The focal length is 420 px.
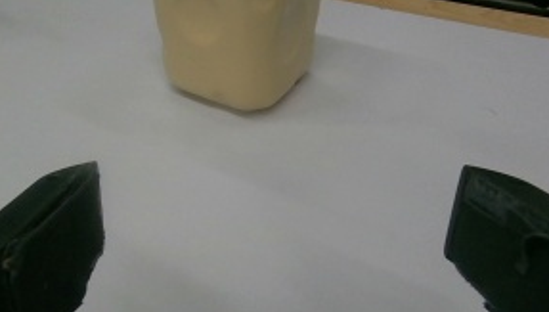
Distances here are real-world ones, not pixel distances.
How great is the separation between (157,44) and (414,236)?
240 mm

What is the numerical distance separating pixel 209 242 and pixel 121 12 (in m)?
0.273

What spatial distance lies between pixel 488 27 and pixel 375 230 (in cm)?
29.2

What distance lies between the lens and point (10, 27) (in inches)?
13.54

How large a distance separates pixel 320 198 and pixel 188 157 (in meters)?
0.076

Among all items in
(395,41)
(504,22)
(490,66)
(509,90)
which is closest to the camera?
(509,90)

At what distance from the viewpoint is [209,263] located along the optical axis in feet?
0.595

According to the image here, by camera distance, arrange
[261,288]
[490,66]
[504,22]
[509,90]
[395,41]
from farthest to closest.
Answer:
[504,22] > [395,41] > [490,66] > [509,90] > [261,288]

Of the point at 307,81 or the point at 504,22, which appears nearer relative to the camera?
the point at 307,81

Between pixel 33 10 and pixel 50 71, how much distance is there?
0.409 ft

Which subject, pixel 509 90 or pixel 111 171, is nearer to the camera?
pixel 111 171

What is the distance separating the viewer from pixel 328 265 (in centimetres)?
18.4

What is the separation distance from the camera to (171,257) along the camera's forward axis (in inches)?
7.18

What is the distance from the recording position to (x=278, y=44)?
0.232 m

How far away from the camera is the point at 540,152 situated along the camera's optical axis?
0.811 feet

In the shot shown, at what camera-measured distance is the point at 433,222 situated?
20.5cm

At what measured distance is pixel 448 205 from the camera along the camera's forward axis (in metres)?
0.214

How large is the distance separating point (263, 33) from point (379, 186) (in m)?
0.100

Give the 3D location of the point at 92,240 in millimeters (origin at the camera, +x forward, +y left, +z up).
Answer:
(81, 37, -17)

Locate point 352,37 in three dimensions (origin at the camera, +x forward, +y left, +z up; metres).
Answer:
(0.346, -0.062, 0.096)

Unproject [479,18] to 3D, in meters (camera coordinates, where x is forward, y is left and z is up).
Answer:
(0.423, -0.195, 0.132)

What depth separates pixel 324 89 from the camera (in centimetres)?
28.8

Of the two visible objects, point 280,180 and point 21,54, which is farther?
point 21,54
